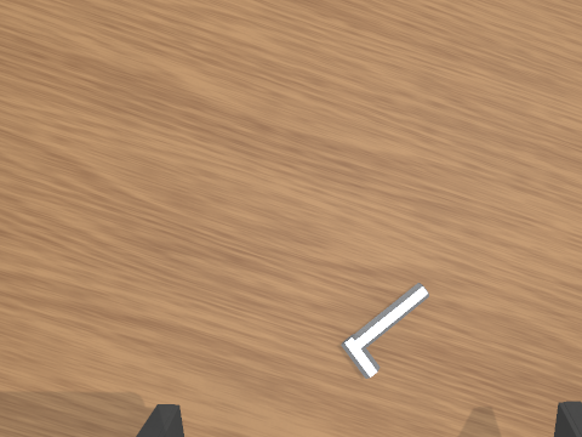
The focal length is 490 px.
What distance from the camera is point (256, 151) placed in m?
0.174

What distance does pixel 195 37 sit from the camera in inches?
7.06

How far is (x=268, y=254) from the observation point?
170 millimetres

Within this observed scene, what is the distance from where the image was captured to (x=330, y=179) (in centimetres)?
17.2

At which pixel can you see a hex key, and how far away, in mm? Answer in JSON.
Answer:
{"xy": [378, 328], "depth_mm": 161}

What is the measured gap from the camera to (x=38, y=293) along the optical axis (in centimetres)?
17.3
